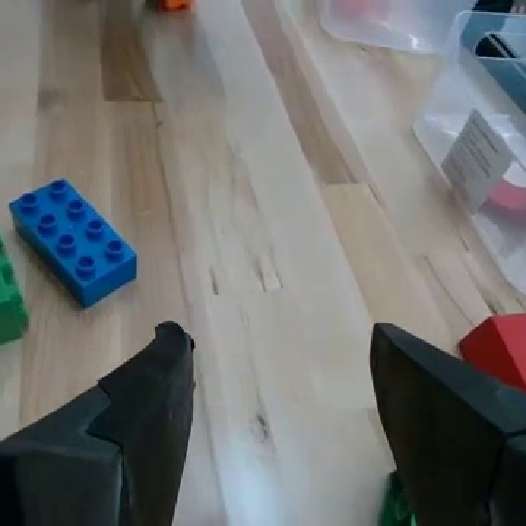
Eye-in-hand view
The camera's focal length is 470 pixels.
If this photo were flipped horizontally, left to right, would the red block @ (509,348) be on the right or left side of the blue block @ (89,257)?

left

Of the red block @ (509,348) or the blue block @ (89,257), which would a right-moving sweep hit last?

the red block

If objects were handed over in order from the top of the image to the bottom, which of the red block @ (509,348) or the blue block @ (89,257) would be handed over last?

the red block

